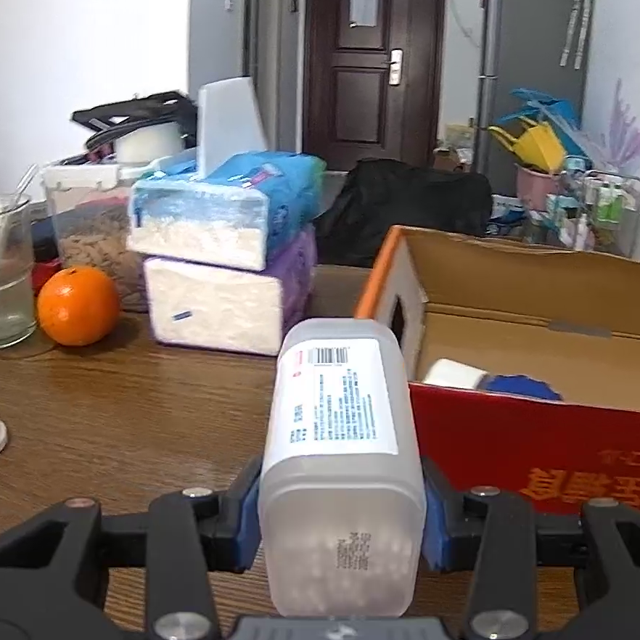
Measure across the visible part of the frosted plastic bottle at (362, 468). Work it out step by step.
Real span ~ 3.6 cm
Edge pixels: (263, 468), (421, 468)
Apparent span = 421 - 263 = 158 px
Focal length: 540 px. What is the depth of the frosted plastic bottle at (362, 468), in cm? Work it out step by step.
Distance from the camera = focal length * real span / apparent span = 540 * 3.6 / 158 = 12.3 cm
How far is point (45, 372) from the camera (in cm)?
35.1
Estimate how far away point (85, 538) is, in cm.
7.8
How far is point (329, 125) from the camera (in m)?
4.547
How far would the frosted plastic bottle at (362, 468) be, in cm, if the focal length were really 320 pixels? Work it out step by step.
Distance from the camera = focal length * real span / apparent span = 320 * 3.6 / 158 = 7.3 cm
